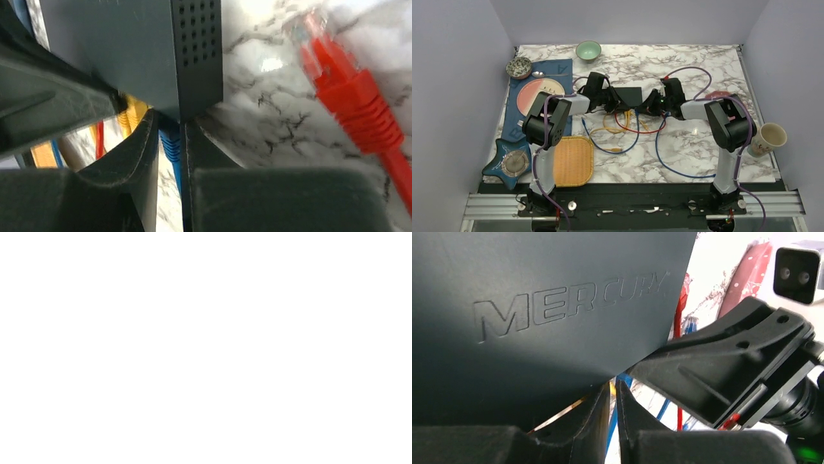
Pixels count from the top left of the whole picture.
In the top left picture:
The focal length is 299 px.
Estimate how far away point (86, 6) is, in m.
0.156
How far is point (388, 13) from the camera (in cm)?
7.5
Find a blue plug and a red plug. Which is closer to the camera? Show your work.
Blue plug: at (171, 147), depth ~ 14.5 cm
Red plug: at (332, 75), depth ~ 7.9 cm
Comparison: 7.9 < 14.5
Closer: red plug
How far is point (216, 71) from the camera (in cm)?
12.4
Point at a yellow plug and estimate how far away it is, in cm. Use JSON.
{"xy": [132, 111], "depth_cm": 16.7}
